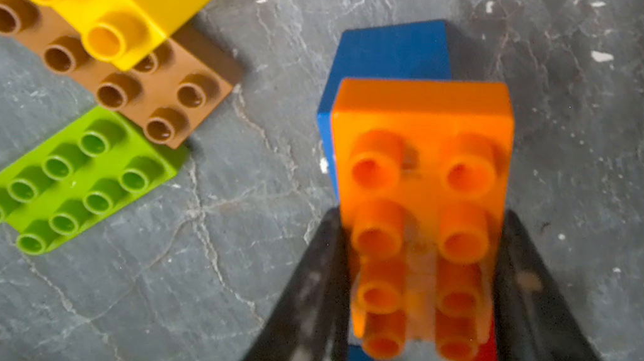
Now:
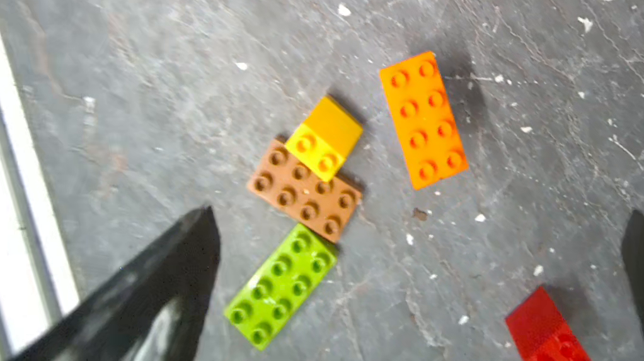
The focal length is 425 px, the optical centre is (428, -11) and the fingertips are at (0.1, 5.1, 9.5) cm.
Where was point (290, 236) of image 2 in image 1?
[83, 119]
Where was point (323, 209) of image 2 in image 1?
[148, 94]
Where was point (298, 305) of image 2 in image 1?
[116, 207]
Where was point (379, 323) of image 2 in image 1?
[255, 251]
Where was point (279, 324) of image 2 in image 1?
[75, 230]
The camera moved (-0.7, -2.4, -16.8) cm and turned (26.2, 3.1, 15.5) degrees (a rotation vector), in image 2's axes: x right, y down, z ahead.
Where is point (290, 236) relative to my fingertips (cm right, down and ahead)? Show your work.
In image 1: (83, 119)
Lens distortion: small
With the camera's turn undone = (83, 119) rotated by (-26.2, -3.1, -15.5) degrees = (-7, 560)
Shift in y = 560 - 236 = 324 px
Pixels from centre = 560 - (-11) = 571 px
Depth = (focal length · move down - pixels from centre · move ahead) / shift = (425 · (-2.4) - 571 · (-16.8)) / 324 = (-1020 - (-9592.8)) / 324 = 8572.8 / 324 = 26.5 cm
Right of the camera ≈ -8.6 cm
Down from the camera ≈ 14.4 cm
From the fingertips = (right, down, depth) - fingertips = (-8.6, 14.4, 26.5) - (0.1, 5.1, 9.5) = (-8.7, 9.3, 17.0) cm
If I closed now, would that point be between the fingertips? no
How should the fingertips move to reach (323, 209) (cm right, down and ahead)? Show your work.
In image 1: (148, 94)
Lens distortion: small
With the camera's turn undone = (148, 94) rotated by (-26.2, -3.1, -15.5) degrees = (97, 474)
Shift in y = 474 - 209 = 265 px
Pixels from centre = 474 - (-11) = 485 px
Depth = (focal length · move down - pixels from centre · move ahead) / shift = (425 · (-2.4) - 485 · (-16.8)) / 265 = (-1020 - (-8148)) / 265 = 7128 / 265 = 26.9 cm
Right of the camera ≈ -6.6 cm
Down from the camera ≈ 13.0 cm
From the fingertips = (right, down, depth) - fingertips = (-6.6, 13.0, 26.9) - (0.1, 5.1, 9.5) = (-6.7, 7.9, 17.4) cm
If I closed now, would that point be between the fingertips? no
